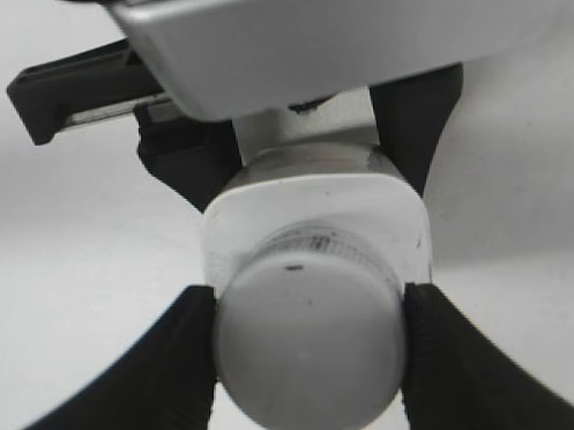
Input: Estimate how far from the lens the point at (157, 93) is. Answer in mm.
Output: 178 mm, roughly.
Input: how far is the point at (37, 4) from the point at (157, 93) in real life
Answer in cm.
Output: Around 9.3 cm.
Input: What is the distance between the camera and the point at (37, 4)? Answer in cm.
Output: 23.3 cm.
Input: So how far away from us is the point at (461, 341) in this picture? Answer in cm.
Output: Depth: 9.1 cm.
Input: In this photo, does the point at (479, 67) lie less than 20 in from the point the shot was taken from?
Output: Yes.
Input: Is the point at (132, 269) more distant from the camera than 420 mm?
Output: No.
